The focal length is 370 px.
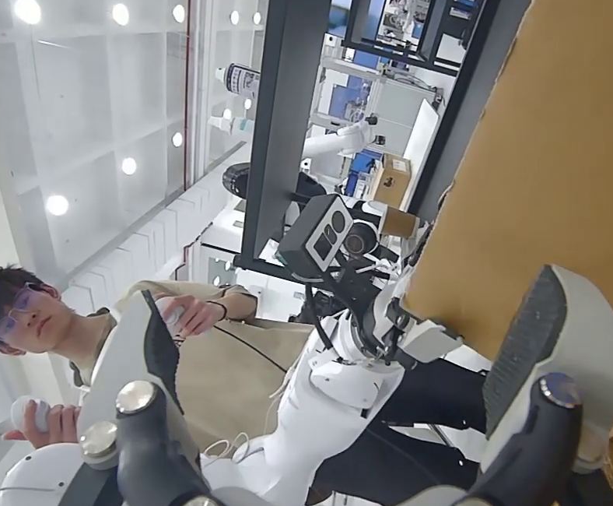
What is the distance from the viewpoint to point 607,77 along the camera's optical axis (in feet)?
0.384

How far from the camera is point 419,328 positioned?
0.210 m

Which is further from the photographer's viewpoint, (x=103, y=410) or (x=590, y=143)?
(x=590, y=143)

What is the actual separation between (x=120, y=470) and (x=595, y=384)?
0.093 metres

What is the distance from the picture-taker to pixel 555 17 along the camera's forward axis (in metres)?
0.121

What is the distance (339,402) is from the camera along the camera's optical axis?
1.328ft

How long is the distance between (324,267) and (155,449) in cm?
22.6

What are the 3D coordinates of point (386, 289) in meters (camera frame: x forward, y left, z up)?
(0.299, -0.064, -0.034)

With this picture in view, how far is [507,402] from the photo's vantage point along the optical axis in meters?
0.076

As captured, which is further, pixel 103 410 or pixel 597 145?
pixel 597 145

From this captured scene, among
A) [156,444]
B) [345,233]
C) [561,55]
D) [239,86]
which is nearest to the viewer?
[156,444]

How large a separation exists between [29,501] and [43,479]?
21 millimetres

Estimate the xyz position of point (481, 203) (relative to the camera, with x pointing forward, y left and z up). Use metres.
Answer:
(0.169, -0.083, 0.021)

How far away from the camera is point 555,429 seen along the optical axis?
62mm

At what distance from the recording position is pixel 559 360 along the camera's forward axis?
6.9 cm

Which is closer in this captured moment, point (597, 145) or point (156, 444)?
point (156, 444)

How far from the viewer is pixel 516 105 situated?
0.142 metres

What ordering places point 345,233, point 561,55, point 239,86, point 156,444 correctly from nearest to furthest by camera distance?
1. point 156,444
2. point 561,55
3. point 345,233
4. point 239,86

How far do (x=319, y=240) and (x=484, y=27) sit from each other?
1.985 ft

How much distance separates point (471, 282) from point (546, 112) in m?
0.090

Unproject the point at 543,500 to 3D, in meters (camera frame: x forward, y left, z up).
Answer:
(0.057, -0.039, -0.042)

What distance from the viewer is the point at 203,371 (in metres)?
0.820
